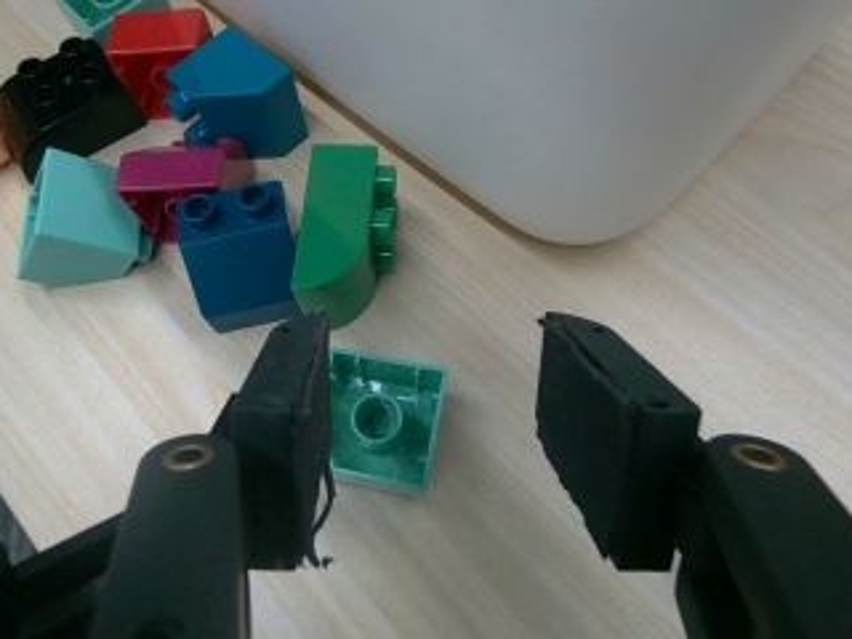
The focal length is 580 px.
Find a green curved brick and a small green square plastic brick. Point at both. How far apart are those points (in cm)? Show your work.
Green curved brick: pixel (350, 219), depth ≈ 16.0 cm
Small green square plastic brick: pixel (86, 240), depth ≈ 17.3 cm
Gap across the image ≈ 8.0 cm
Depth gap = 17.3 - 16.0 = 1.3 cm
Distance = √(gap across the image² + depth gap²) = √(8.0² + 1.3²) = 8.1 cm
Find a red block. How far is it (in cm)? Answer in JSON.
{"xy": [155, 35], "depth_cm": 19.2}
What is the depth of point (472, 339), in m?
0.177
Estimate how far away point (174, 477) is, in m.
0.065
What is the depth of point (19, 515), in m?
0.164
